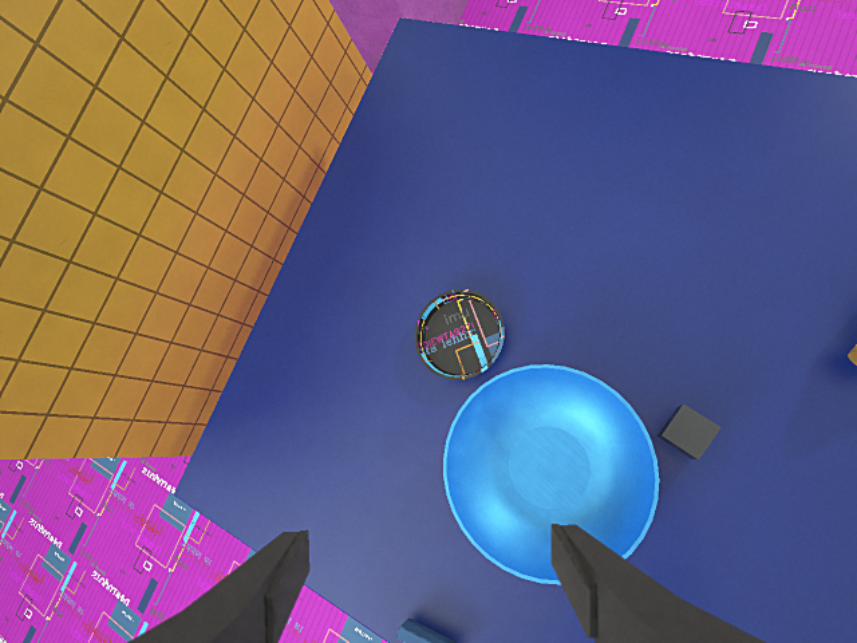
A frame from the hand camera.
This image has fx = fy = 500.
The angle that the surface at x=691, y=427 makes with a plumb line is 90°.
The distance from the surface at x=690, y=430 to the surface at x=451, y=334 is 0.239 m.
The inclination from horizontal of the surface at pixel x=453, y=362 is 0°.
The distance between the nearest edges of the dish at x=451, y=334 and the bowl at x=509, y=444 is 0.031 m.
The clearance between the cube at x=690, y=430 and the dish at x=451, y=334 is 0.161 m.
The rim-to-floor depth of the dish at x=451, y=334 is 0.013 m.
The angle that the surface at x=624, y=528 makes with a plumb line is 34°.
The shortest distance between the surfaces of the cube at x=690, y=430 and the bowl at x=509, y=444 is 0.017 m.
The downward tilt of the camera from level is 67°.
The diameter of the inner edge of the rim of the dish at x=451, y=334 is 0.090 m.
